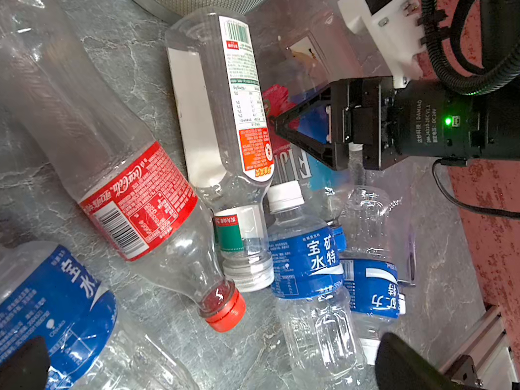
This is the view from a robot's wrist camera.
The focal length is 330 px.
Query: What left-right shift would put the TCP in line with the blue-labelled bottle @ column 309, row 288 in centimetres? Answer in JSON. Count right as positive.
Result: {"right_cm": 8.2}
Query: What's the forward offset of the blue-labelled bottle @ column 309, row 288 from the fingertips along the tool axis in centimetres? Answer in JSON.
Result: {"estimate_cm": 13.8}
